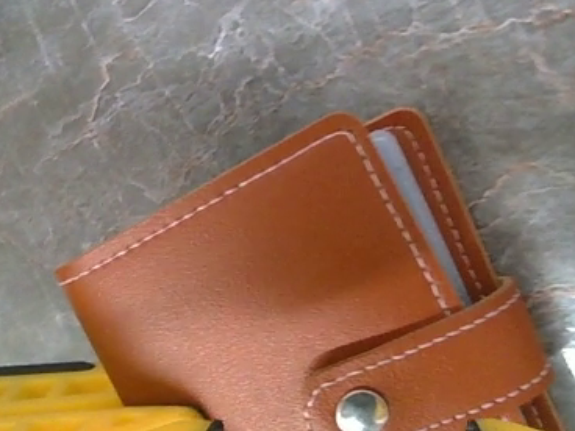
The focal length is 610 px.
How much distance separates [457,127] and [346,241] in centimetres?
3.5

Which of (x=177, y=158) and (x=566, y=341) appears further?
(x=177, y=158)

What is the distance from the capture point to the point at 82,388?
14.5cm

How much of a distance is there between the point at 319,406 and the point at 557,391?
0.053 metres

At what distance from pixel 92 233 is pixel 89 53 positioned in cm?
5.7

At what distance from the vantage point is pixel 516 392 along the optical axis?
107 mm

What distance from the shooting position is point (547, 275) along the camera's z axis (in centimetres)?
12.0

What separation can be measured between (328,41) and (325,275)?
5.4 cm

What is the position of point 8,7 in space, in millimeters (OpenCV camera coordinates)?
(-85, -64, 194)

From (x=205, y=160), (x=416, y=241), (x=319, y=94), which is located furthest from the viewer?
(x=205, y=160)

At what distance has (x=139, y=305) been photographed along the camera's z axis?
0.121 m

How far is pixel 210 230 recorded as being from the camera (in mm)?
115

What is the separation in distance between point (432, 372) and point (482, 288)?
0.070 ft

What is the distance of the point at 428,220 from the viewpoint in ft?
0.380

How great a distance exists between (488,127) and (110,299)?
3.23 inches

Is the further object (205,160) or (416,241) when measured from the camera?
(205,160)

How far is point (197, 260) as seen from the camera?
11.7cm

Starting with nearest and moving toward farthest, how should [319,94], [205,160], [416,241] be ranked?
[416,241], [319,94], [205,160]

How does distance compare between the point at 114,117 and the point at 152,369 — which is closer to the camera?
the point at 152,369

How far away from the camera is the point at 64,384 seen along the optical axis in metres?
0.145

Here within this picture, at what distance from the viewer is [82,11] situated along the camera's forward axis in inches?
6.91

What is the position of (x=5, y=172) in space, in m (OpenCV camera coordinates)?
(-0.098, -0.015, 0.221)

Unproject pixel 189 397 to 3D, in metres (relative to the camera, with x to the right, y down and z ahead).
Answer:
(-0.019, 0.036, 0.124)
